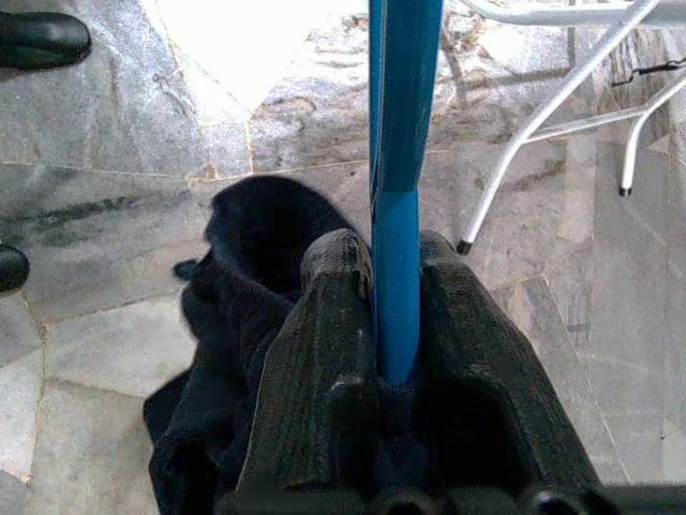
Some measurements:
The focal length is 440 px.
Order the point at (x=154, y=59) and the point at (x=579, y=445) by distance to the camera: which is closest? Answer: point at (x=579, y=445)
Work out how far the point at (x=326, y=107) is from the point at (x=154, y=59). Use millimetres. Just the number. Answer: 286
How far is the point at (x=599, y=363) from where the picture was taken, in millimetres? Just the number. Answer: 1085
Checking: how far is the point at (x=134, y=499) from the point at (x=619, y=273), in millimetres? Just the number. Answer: 1175
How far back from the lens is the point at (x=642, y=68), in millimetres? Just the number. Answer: 1144
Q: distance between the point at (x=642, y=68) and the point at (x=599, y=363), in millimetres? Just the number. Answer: 783
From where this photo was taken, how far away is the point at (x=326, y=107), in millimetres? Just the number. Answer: 778
